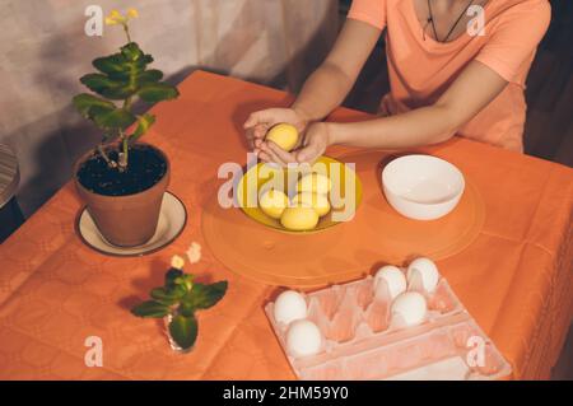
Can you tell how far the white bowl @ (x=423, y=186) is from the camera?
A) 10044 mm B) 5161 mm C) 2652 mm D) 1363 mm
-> D
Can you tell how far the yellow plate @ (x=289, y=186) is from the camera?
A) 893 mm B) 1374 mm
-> B
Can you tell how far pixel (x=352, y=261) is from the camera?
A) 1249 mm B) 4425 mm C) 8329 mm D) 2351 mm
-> A
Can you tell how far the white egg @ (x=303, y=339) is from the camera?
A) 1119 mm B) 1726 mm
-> A
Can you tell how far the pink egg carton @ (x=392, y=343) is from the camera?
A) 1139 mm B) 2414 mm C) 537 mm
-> A
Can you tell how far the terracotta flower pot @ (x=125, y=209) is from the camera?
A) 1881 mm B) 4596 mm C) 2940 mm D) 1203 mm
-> D
